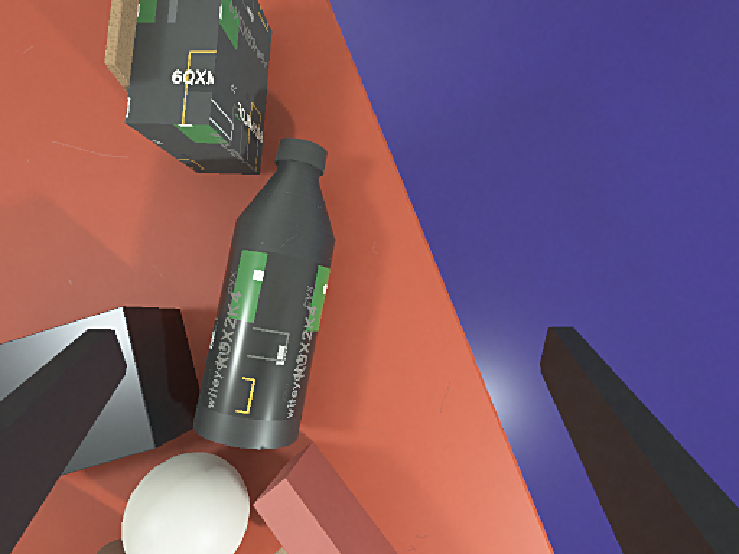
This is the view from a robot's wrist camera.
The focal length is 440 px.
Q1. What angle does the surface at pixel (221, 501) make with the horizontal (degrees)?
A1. 63°

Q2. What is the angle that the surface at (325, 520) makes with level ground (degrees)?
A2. 89°

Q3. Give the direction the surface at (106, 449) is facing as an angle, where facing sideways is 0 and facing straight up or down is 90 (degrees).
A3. 90°

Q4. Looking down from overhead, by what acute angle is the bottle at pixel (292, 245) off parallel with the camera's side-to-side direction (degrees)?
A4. 80°

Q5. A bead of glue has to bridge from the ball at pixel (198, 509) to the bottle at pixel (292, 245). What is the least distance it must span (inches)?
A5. 0.7 inches

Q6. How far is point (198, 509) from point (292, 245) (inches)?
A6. 5.7 inches

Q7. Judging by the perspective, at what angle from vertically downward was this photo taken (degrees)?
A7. 7°

